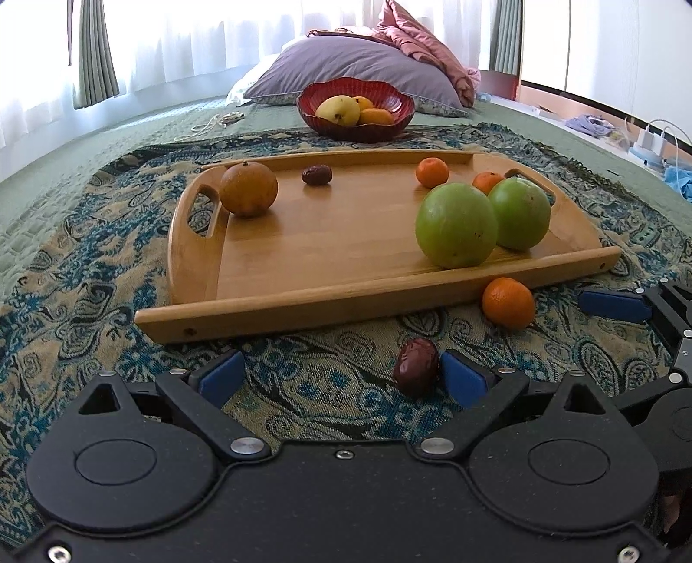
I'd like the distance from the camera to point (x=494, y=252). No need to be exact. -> 23 cm.
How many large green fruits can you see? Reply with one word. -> Two
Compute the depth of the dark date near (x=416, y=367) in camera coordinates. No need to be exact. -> 14 cm.
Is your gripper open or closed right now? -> My gripper is open, with a wide gap between its two blue-tipped jaws.
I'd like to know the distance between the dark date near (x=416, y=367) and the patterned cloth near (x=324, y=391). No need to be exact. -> 5 cm.
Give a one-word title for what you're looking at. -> Fruit
